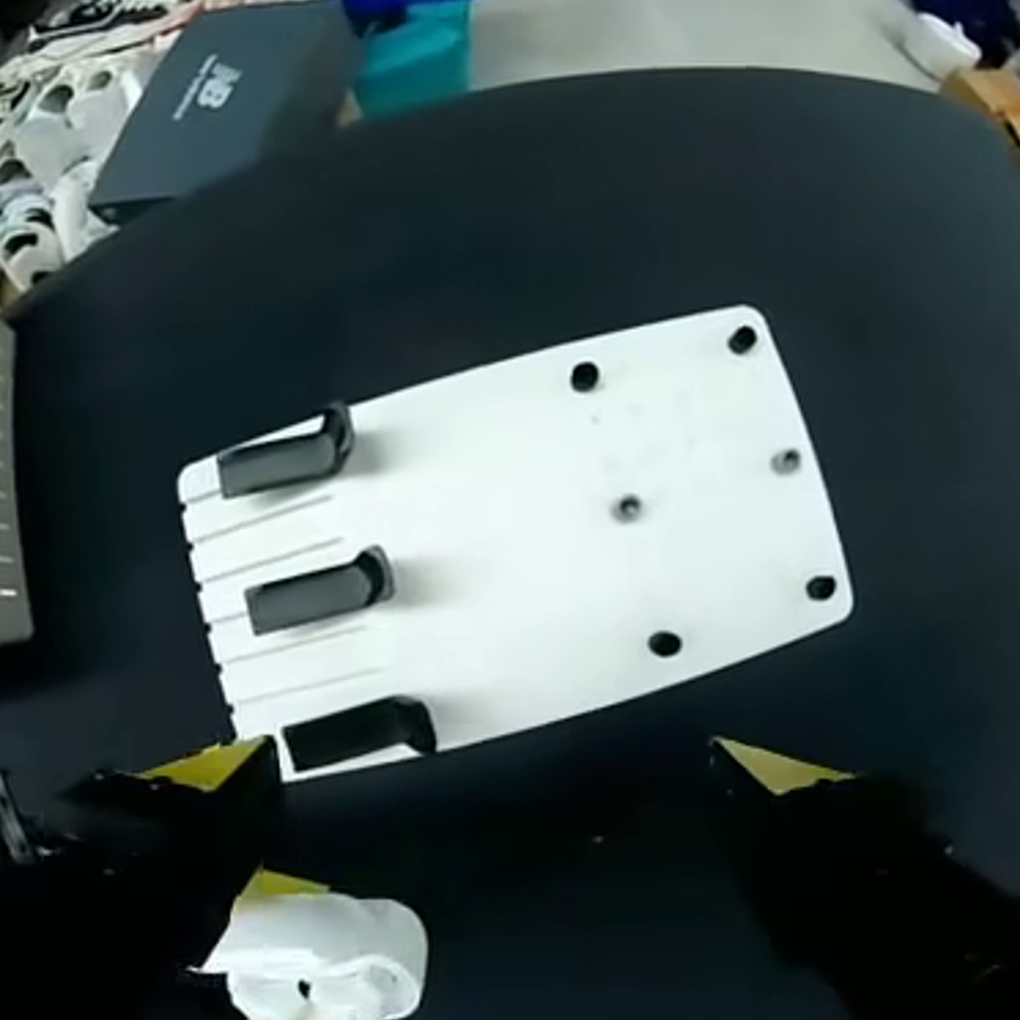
Which side of the image would the earbud case at 324,966 move toward on its way to the white board at 552,519, the left or the right?
Options: right | left
Answer:
right
Is the white board at 552,519 too wide to fit between the fingers when they open to 20 centimeters?
Options: Yes | No
Answer:
No
Is the white board at 552,519 a place that the earbud case at 324,966 reaches by moving closer to the camera or farther from the camera?
Options: closer | farther
Answer:
farther
With respect to the picture, does the earbud case at 324,966 head down or up to reach the white board at 552,519?
Options: up | down
Answer:
up
